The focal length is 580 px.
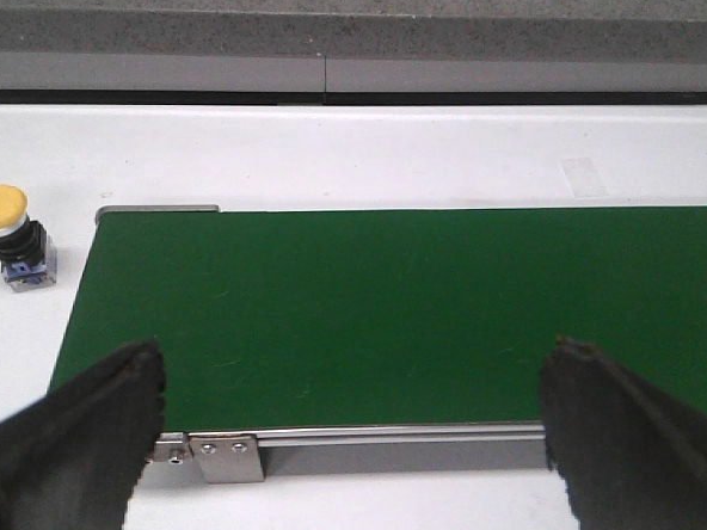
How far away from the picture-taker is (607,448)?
0.092 meters

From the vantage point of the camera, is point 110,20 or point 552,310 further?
point 110,20

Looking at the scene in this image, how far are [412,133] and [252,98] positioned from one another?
0.160 meters

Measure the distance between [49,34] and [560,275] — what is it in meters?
0.448

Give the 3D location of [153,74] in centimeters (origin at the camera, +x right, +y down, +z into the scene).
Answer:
(-18.3, -17.4, 53.4)

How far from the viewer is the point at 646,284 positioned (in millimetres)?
361

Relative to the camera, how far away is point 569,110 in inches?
22.47

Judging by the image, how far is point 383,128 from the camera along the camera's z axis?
0.545 meters

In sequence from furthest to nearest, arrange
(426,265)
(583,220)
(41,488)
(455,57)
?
(455,57) > (583,220) > (426,265) > (41,488)

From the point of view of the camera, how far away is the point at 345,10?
0.484 metres

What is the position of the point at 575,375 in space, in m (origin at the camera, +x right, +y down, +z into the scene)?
(0.038, 0.019, 0.102)

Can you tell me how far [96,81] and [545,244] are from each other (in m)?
0.424

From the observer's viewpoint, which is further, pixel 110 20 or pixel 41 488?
pixel 110 20

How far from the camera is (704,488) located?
0.230 ft

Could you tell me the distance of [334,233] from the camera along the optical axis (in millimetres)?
378

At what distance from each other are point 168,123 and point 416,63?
0.233m

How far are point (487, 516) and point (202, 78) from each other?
0.431 meters

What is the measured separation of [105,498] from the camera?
0.295 feet

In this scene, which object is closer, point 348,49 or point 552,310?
point 552,310

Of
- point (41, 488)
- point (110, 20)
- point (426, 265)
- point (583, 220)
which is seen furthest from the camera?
point (110, 20)

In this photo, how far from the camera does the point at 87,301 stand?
13.49 inches

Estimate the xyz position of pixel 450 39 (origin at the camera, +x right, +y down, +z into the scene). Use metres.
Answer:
(0.084, -0.195, 0.502)
